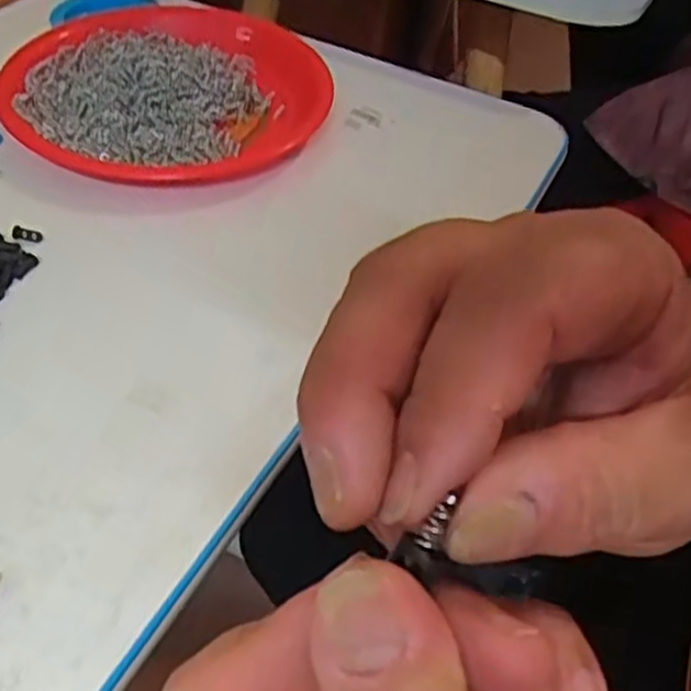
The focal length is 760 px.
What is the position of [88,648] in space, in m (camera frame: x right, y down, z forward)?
(-0.100, 0.118, 0.294)

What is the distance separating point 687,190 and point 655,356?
81.3 centimetres

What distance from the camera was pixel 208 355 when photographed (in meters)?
0.397

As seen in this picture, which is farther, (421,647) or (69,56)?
(69,56)

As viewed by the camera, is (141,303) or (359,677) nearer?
(359,677)

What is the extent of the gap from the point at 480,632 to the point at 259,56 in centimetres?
55.5

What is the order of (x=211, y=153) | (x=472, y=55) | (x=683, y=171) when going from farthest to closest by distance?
(x=683, y=171) > (x=472, y=55) > (x=211, y=153)

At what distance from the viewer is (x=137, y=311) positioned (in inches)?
16.63

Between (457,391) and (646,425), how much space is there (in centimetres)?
4.2

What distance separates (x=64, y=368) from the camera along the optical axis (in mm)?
385

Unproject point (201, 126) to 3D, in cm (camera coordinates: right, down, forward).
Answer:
(-10.0, -15.1, 53.1)

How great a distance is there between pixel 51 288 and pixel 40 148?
11.6 cm

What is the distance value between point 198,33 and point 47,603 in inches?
19.13

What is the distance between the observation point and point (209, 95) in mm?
560

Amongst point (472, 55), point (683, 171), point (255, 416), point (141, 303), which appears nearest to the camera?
point (255, 416)

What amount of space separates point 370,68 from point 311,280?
0.761 feet

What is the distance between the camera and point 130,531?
32.8 centimetres

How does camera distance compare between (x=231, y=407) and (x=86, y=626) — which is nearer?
(x=86, y=626)

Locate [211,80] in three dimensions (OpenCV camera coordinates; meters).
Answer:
(-0.100, -0.198, 0.574)

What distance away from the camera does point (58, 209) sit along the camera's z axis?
468mm

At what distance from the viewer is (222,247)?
1.542 feet

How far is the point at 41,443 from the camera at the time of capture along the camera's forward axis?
35.7 cm

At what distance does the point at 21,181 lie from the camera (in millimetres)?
488
